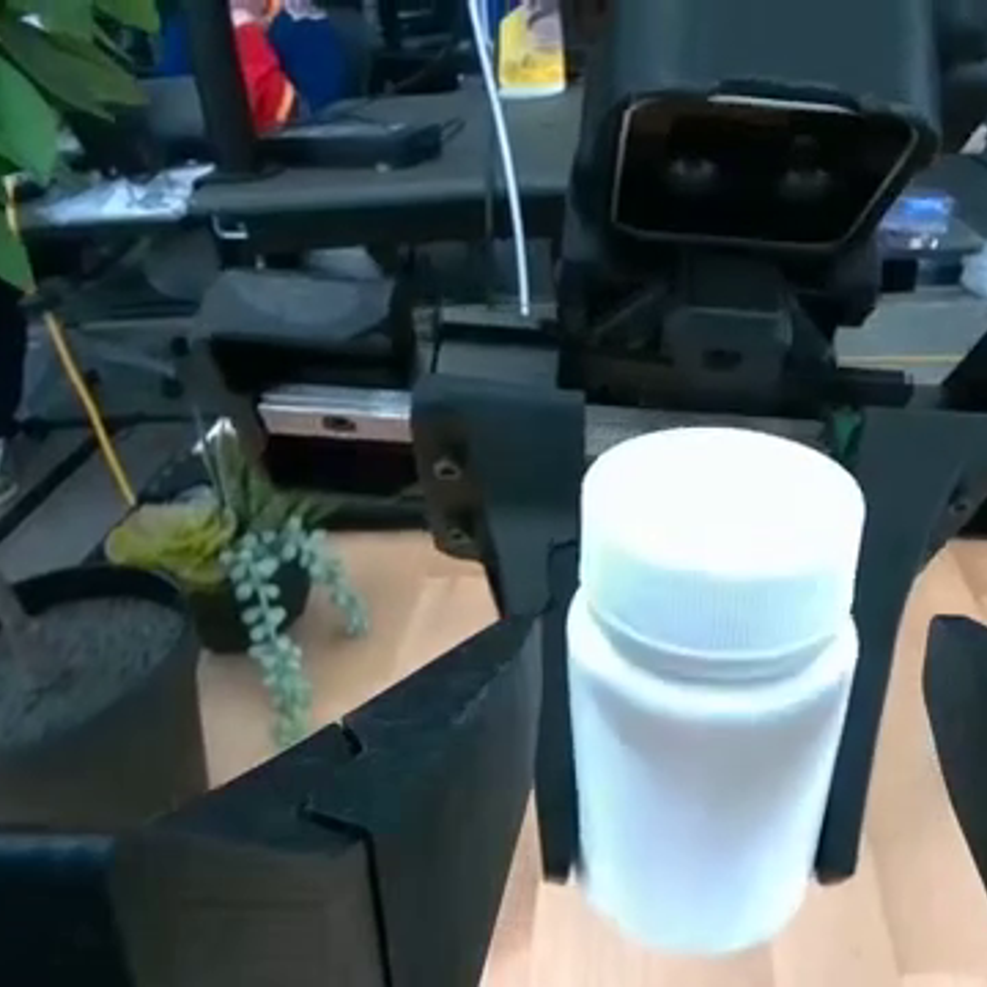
State the distance between the gripper fingertips and the dark pot near column 111, row 769.
(a) 31.8 centimeters
(b) 20.5 centimeters
(c) 13.3 centimeters
(d) 8.6 centimeters
(a)
State the distance between the gripper fingertips and the bottle near column 708, row 626.
0.8 centimeters.
State the distance between the gripper fingertips and the cap near column 719, row 508.
1.8 centimeters.
